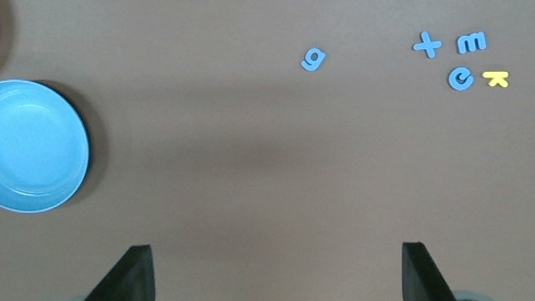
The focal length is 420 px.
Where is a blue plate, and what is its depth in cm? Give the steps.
Pixel: (22, 142)
Edge pixels: (22, 81), (22, 212)
Size in the image = 212 - 81 = 131 px
Physical size ≈ 19.6 cm
Distance = focal length × physical size / size in the image = 420 × 19.6 / 131 = 62.8 cm
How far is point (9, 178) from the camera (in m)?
0.63
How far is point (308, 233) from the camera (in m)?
0.63
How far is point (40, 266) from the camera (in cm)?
66.5
